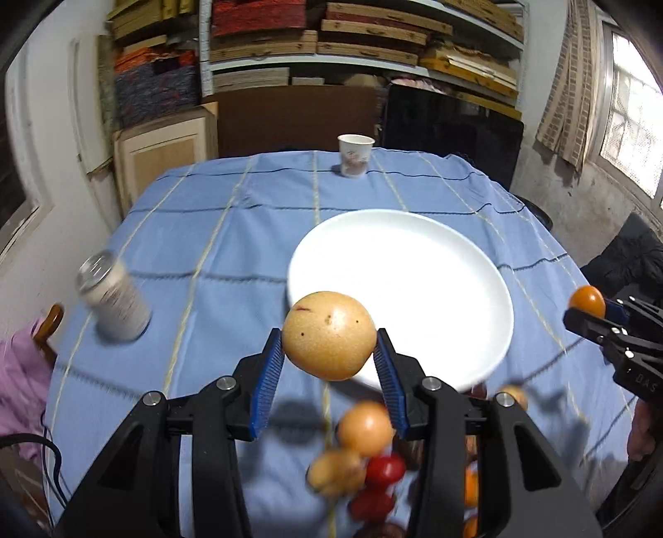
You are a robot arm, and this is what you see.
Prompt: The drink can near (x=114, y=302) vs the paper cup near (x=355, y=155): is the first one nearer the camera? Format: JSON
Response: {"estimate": true}

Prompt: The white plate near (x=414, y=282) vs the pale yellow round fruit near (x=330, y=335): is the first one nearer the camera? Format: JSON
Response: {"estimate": false}

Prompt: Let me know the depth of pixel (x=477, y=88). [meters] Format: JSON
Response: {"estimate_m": 1.037}

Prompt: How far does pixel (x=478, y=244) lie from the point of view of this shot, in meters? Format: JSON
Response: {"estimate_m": 0.368}

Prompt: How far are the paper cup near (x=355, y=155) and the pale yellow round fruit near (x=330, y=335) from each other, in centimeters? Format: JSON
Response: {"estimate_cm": 45.2}

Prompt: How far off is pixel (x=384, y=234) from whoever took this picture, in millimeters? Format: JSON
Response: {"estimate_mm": 341}

